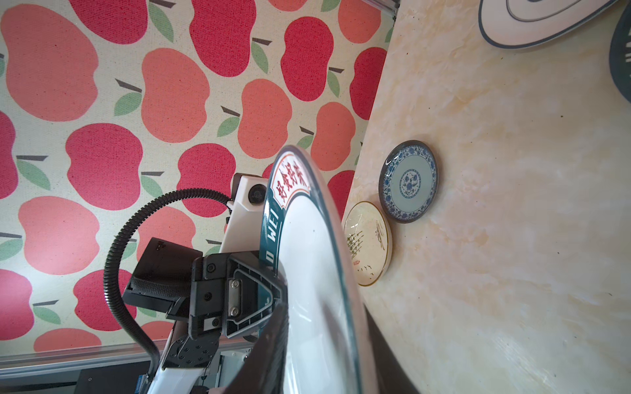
In the left-right direction, how far is the blue-patterned plate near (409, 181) from the fingers?
184 millimeters right.
How far forward along the gripper's axis does the blue-patterned plate sit relative to the gripper's fingertips?
About 332 millimeters.
